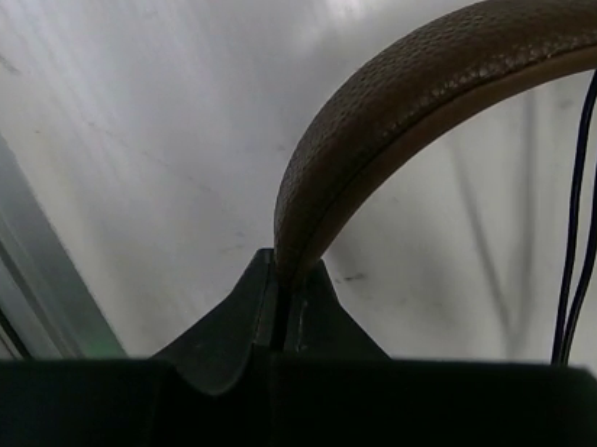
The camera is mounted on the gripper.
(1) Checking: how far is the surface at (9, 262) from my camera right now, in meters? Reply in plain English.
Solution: From where the picture was taken, the surface at (9, 262) is about 0.194 m away.
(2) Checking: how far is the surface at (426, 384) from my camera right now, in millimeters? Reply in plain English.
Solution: The surface at (426, 384) appears at a camera distance of 33 mm.
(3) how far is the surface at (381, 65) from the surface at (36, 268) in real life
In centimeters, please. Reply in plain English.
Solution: The surface at (36, 268) and the surface at (381, 65) are 14.1 cm apart.
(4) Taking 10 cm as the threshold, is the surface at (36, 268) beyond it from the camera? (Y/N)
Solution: Y.
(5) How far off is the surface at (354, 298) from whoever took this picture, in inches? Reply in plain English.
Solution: Along the camera's viewing axis, the surface at (354, 298) is 7.9 in out.
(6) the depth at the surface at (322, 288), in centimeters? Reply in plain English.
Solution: From where the picture was taken, the surface at (322, 288) is about 11.6 cm away.
